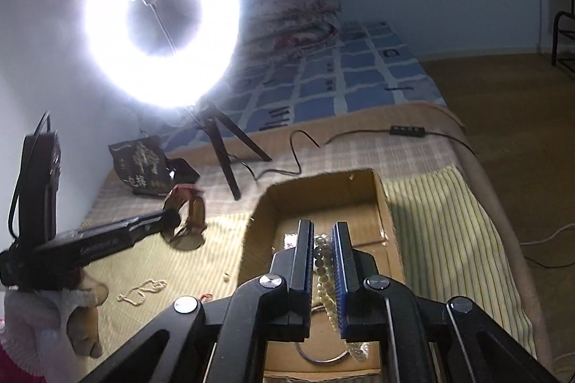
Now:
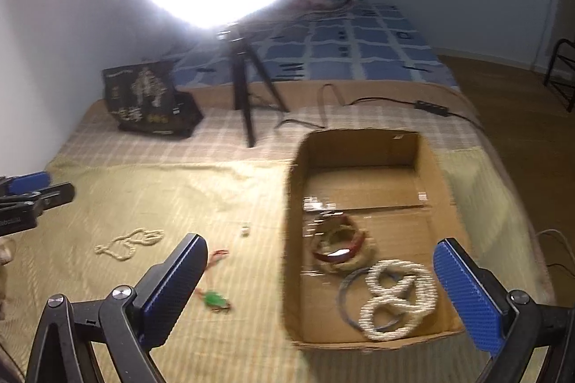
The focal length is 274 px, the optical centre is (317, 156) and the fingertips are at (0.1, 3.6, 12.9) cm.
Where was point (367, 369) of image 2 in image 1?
out of view
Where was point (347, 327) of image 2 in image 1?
[299, 358]
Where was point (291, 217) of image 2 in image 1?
[244, 266]
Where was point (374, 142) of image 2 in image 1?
[332, 184]
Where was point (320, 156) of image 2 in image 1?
[286, 204]
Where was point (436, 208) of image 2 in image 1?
[389, 242]
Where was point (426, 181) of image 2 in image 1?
[382, 216]
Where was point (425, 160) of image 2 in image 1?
[379, 195]
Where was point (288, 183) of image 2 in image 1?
[245, 237]
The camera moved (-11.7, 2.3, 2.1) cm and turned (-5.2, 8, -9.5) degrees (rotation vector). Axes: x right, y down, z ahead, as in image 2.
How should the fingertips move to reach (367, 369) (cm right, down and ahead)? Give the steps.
Same point in image 1: out of view, so can't triangulate
Depth ≈ 19.9 cm
Right of the camera ≈ 4.7 cm
Down from the camera ≈ 20.4 cm
From the fingertips = (right, down, depth) − fingertips = (4.7, 20.4, 19.9) − (0.1, 3.6, 12.9) = (4.6, 16.8, 7.0) cm
Is that point where the fingertips would close? no
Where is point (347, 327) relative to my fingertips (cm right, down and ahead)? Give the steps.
Same point in image 1: (299, 358)
Lens distortion: too large to triangulate
Depth ≈ 23.0 cm
Right of the camera ≈ 2.9 cm
Down from the camera ≈ 16.8 cm
From the fingertips = (right, down, depth) − fingertips = (2.9, 16.8, 23.0) − (0.1, 3.6, 12.9) = (2.8, 13.2, 10.1) cm
Is that point where the fingertips would close? no
